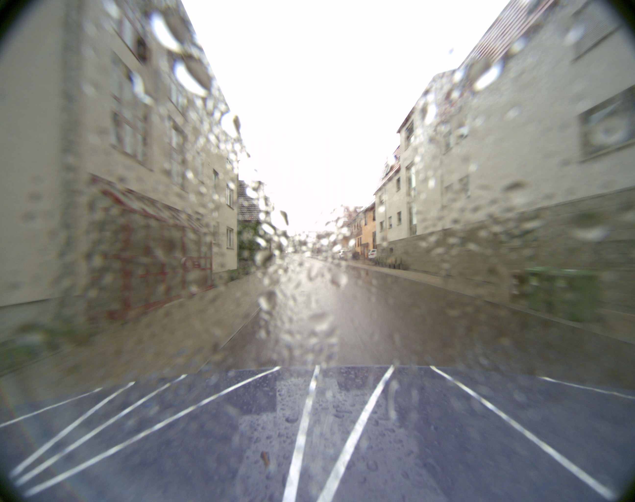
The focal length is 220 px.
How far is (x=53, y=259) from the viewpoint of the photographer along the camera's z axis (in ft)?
13.1

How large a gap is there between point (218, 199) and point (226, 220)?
169 centimetres

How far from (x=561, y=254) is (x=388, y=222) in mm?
15071

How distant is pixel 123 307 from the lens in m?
4.33

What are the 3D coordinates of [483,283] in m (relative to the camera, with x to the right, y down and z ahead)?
(7.01, 1.26, 9.50)

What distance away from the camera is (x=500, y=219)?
8559 millimetres

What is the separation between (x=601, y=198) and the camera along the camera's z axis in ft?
18.2

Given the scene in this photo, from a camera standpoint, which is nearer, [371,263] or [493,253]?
[493,253]

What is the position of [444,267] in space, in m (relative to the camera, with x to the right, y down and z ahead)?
(6.83, 0.74, 12.16)

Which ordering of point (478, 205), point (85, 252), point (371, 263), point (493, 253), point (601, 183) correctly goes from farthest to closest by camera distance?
point (371, 263)
point (478, 205)
point (493, 253)
point (601, 183)
point (85, 252)

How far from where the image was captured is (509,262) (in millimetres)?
8232

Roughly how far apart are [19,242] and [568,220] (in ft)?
39.8

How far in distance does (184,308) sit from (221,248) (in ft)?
23.3

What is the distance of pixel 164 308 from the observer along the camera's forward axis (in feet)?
18.7

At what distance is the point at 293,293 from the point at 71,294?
6.03 m

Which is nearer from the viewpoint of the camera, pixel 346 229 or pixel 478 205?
pixel 478 205

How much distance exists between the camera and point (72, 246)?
4.20 m

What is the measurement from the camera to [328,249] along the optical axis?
48.6 metres

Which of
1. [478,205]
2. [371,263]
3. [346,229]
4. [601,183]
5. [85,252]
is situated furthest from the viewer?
[346,229]

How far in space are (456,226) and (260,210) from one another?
54.6ft

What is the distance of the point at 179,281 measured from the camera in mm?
6488

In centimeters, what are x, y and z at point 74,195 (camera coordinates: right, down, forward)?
(-461, -109, 420)

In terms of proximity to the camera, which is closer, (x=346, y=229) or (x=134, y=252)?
(x=134, y=252)
